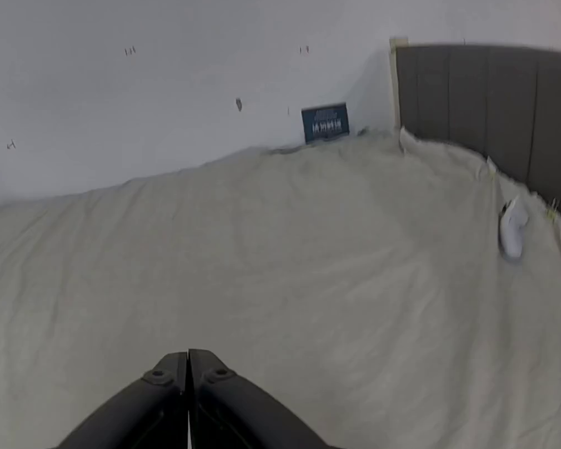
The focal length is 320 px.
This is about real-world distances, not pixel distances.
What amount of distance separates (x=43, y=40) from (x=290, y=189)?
3.502 ft

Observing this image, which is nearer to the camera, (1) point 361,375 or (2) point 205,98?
(1) point 361,375

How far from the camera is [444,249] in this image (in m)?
0.47

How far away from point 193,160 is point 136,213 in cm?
44.4

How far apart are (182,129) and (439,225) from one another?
0.91m

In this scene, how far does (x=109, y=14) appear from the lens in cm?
83.4

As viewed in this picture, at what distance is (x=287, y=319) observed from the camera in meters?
0.40

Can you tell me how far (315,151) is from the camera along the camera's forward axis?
99.8 cm

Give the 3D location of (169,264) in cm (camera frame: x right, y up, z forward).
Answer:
(-19.5, -7.2, 53.1)

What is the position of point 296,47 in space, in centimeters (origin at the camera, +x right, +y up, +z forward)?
(8.9, 62.1, 102.3)

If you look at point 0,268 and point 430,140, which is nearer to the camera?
point 0,268

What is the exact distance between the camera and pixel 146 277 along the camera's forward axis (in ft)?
1.63

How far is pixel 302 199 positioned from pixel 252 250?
0.664 feet

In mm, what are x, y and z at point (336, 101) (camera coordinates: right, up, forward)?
(226, 449, 1133)

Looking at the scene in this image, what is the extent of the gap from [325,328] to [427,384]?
0.14 m

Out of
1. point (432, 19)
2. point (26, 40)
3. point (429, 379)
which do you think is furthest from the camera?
point (432, 19)

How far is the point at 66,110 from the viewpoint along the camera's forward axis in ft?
3.13

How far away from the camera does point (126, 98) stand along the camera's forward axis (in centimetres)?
98.9

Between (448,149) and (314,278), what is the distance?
0.57 meters

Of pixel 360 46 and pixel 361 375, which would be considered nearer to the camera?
pixel 361 375

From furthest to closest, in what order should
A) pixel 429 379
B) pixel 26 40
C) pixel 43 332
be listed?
1. pixel 26 40
2. pixel 43 332
3. pixel 429 379

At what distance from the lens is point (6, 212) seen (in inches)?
36.40

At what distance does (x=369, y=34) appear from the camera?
1.04m
